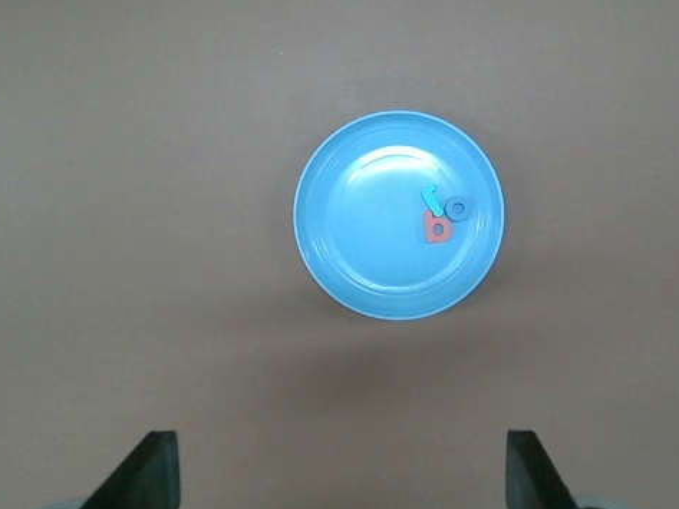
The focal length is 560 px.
From where the picture was taken, pixel 94,290 is about 573 millimeters away.
Looking through the camera, pixel 213,436 is about 586 millimeters away.
Of pixel 330,142 and pixel 524,460, the one with the larger depth is pixel 330,142.
A string stretched from pixel 375,204 to pixel 94,290 would measure 294 millimeters.
The depth of pixel 629,465 is 560 millimeters.
By my estimate, pixel 659,402 is 549 millimeters from the camera.
